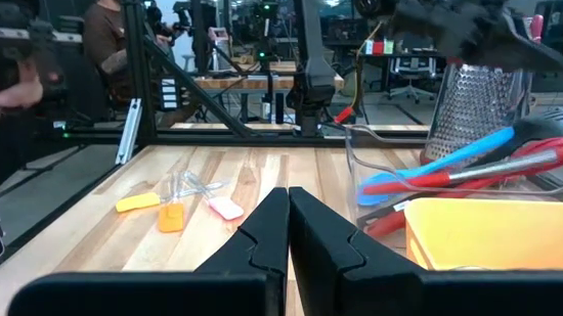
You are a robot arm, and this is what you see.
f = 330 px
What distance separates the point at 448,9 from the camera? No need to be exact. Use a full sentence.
The z-distance from the camera to the point at 448,9 is 39 centimeters.
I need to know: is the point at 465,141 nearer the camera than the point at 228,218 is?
nope
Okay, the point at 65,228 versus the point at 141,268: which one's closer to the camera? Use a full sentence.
Looking at the point at 65,228 and the point at 141,268, what sits nearer the lens is the point at 141,268.
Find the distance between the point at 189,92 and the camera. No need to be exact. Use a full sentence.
The point at 189,92 sits 71 centimeters from the camera.
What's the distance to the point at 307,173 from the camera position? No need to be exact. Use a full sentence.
From where the picture was taken, the point at 307,173 is about 60 centimeters away.
